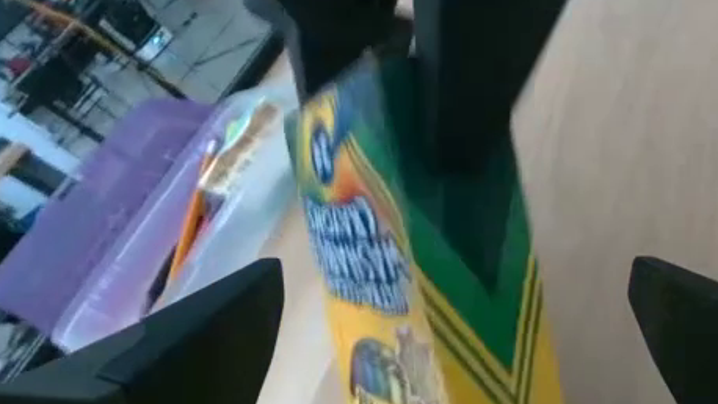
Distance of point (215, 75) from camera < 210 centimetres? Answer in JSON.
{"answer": false}
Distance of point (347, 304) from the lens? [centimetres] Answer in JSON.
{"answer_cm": 13.7}
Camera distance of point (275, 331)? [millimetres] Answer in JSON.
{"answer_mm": 107}
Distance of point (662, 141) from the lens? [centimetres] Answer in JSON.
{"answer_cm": 18.1}
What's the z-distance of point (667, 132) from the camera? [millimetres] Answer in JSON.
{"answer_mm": 182}
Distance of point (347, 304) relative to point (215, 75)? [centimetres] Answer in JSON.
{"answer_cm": 449.2}
